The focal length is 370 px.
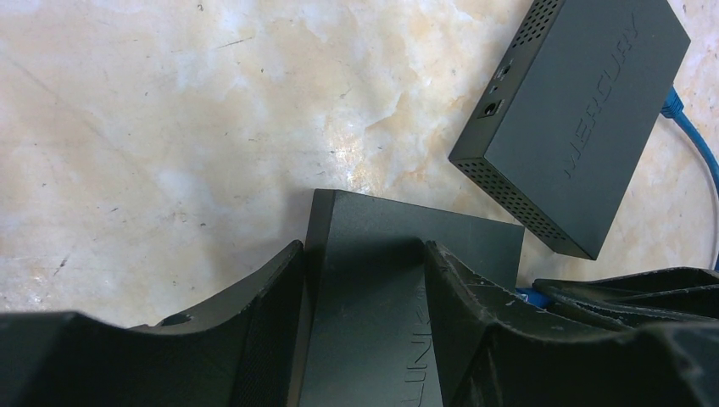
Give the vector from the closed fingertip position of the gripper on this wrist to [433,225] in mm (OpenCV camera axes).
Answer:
(28, -10, 4)

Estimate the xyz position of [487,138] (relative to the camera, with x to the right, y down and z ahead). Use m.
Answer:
(0.055, -0.030, 0.166)

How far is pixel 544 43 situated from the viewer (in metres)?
0.17

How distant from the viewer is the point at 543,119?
6.98 inches

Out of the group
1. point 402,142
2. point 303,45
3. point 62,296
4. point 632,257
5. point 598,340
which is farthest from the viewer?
point 632,257

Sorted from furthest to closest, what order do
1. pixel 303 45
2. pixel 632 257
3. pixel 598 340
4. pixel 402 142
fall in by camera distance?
pixel 632 257 → pixel 402 142 → pixel 303 45 → pixel 598 340

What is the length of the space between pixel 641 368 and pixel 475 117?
0.528 feet

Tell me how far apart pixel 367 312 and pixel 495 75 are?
5.42 inches

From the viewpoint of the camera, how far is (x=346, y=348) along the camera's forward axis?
14.0 cm

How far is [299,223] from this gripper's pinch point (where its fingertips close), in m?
0.03

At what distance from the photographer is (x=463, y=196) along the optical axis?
190mm

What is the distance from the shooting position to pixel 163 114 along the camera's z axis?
0.429 feet

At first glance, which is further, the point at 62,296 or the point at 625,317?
the point at 625,317

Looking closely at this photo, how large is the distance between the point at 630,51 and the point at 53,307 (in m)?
0.29

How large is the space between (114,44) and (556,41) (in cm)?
19.0

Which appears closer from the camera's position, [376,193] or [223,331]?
[223,331]

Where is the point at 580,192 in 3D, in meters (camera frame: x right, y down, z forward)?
(0.113, -0.006, 0.191)

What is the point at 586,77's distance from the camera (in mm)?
189

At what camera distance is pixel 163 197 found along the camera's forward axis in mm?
132

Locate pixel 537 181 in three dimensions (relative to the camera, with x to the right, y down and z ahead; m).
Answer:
(0.083, -0.010, 0.177)

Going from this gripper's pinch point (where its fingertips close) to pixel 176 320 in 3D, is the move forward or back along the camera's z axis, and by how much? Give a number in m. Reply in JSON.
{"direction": "back", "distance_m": 0.077}

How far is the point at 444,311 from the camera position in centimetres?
10.9

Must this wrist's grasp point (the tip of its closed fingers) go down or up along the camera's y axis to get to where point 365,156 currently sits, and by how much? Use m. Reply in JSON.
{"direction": "up", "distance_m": 0.040}

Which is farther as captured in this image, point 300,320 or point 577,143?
point 577,143

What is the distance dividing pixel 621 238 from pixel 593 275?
0.118 feet

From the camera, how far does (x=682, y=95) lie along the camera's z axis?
0.897 feet

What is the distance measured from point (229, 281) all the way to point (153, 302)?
0.087ft
